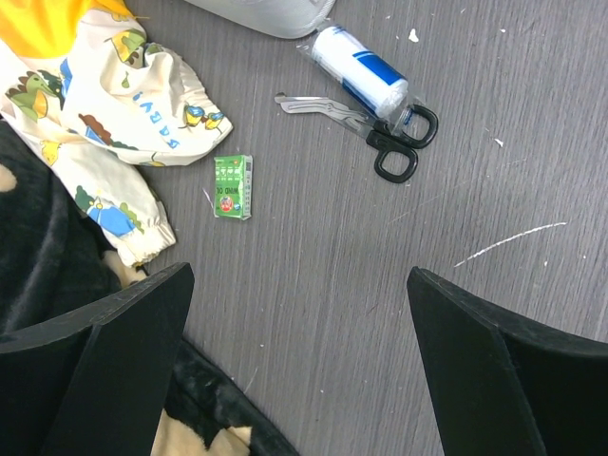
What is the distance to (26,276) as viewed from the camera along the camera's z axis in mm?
320

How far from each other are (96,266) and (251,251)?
16.8 cm

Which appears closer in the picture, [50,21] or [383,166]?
[383,166]

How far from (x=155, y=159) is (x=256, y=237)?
123 millimetres

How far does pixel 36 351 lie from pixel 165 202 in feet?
1.216

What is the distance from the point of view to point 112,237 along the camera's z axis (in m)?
0.395

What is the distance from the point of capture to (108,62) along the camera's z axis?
1.110ft

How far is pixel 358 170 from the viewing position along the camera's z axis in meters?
0.318

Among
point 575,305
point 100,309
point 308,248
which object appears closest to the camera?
point 100,309

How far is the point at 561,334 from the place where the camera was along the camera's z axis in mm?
80

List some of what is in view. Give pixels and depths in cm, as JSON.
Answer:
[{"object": "small green box", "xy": [233, 186], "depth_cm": 35.0}, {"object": "scissors", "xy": [380, 133], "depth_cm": 30.4}, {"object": "wrapped bandage roll", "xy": [361, 71], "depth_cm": 27.9}, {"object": "floral cloth", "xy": [105, 95], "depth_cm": 33.4}]

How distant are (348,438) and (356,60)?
12.82 inches

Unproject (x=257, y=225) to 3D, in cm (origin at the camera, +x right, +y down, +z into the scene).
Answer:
(-4.5, -0.4, 36.4)

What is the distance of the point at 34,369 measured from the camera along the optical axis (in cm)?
6.2

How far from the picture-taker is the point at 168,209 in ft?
1.353

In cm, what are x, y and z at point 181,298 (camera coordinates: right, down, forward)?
(-4.5, 2.5, 13.7)

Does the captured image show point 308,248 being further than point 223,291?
No

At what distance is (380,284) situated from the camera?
1.039ft
